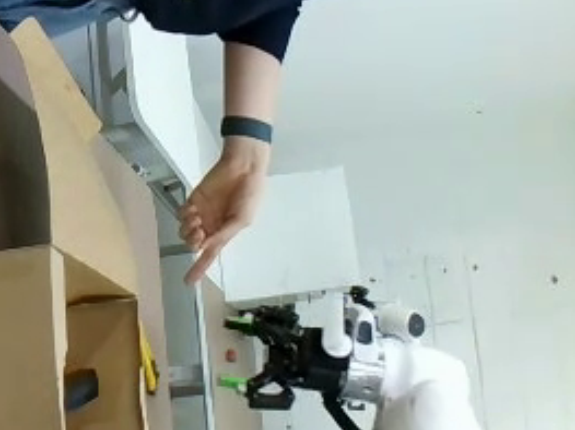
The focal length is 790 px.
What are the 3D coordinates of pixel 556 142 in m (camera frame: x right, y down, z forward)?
(1.271, -0.344, 3.579)

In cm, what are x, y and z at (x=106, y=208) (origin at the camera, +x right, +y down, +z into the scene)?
(-16.3, -0.7, 70.3)

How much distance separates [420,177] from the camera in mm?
3588

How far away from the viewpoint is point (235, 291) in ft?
8.138

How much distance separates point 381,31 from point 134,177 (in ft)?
6.237

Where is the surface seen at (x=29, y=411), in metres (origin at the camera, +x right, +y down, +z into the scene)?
(-0.173, 0.134, 0.506)

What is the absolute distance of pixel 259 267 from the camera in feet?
8.103

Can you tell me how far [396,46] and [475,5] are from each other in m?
0.380

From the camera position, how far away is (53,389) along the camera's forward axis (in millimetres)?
510

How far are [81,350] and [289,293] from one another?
1711 mm

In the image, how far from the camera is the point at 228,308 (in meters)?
2.464

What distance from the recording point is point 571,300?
3.451m

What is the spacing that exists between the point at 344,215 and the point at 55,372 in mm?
1942

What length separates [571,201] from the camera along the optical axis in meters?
3.532

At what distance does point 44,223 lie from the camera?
747 millimetres

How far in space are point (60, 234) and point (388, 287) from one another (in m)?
3.034

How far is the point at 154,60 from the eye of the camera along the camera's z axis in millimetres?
1438
